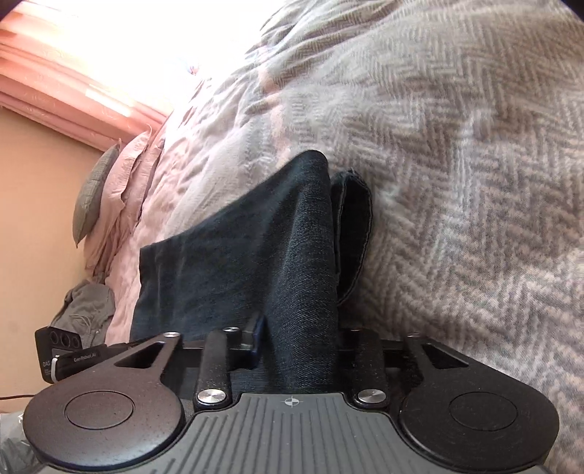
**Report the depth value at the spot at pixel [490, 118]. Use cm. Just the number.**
9.8

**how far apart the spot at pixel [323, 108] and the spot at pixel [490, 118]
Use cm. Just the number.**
16.0

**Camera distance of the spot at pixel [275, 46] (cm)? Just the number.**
43.9

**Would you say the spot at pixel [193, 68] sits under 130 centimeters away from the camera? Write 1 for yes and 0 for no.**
0

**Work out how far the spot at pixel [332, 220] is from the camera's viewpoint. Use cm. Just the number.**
13.6

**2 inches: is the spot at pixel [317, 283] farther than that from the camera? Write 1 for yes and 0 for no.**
1

